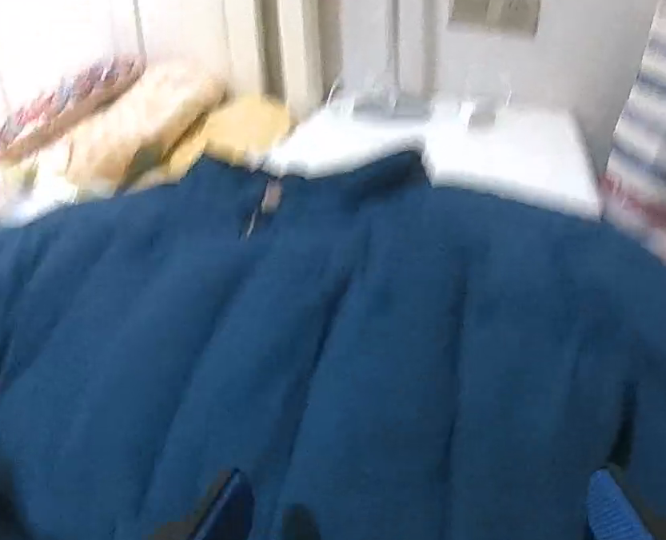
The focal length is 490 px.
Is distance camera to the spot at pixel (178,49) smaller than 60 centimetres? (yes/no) No
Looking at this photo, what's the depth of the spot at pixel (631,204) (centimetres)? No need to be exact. 65 centimetres
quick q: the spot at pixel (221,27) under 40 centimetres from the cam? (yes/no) No
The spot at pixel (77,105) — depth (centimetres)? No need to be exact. 85 centimetres
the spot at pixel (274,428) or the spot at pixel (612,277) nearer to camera The spot at pixel (274,428)
